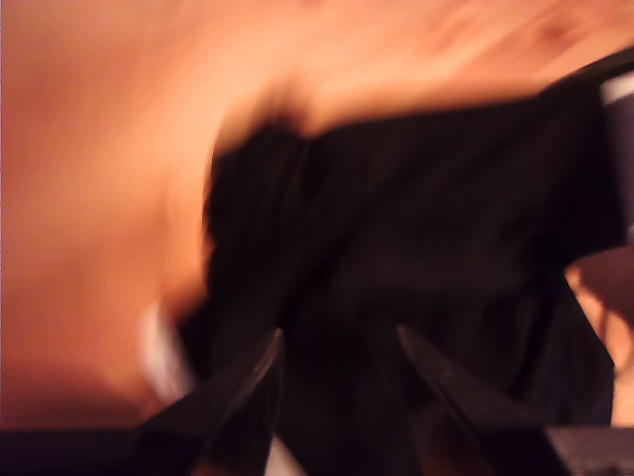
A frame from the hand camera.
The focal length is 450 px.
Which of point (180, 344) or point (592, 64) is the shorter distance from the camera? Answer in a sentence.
Point (180, 344) is closer.
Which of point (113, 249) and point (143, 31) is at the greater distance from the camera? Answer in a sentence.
Point (143, 31) is further.
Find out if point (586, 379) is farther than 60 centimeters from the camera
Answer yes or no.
no
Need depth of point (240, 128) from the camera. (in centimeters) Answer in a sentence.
Its depth is about 38.1 centimeters.
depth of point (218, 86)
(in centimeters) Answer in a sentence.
That's 39.2 centimeters.
